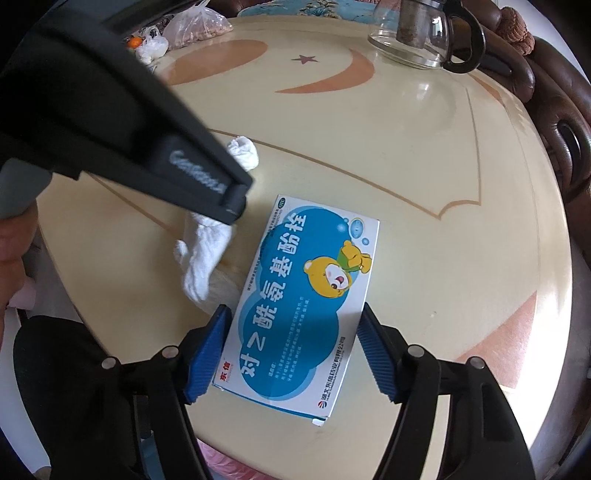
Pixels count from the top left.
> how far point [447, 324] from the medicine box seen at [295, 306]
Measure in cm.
11.0 cm
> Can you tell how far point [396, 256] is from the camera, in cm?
Point [396, 256] sits about 14.2 cm away.
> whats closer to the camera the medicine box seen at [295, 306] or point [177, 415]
Point [177, 415], it seems.
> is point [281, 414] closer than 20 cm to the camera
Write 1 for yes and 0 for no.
1
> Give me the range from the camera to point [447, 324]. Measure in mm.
That's 123 mm.
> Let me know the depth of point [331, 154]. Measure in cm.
I'd say 17.5 cm.
